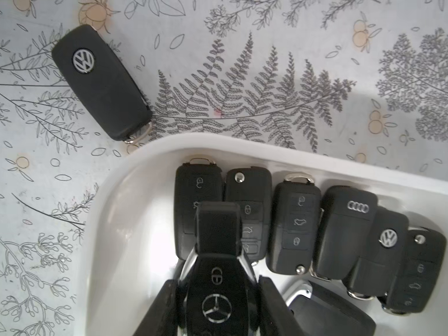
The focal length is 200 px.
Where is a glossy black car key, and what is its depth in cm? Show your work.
Position in the image: (368, 280)
Opposite edges: (358, 299), (400, 213)
Size in the image = sqrt((400 - 358)^2 + (299 - 213)^2) = 96 px
Real size ≈ 6.9 cm
Depth = focal length * real size / size in the image = 200 * 6.9 / 96 = 14.4 cm
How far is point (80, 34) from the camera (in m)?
0.117
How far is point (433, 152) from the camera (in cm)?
15.5
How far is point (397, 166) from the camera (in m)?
0.155
